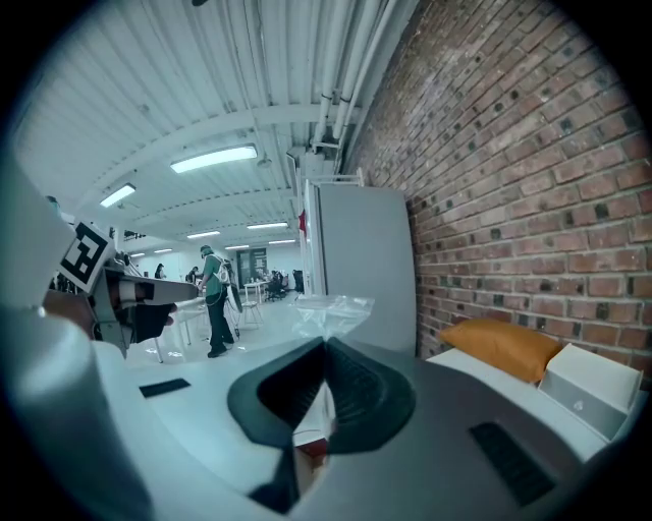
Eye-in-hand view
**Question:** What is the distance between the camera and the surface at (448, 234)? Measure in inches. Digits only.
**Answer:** 23.2

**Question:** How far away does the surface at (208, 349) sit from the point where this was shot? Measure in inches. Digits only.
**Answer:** 70.5

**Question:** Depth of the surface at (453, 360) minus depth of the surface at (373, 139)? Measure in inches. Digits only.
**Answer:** -30.6

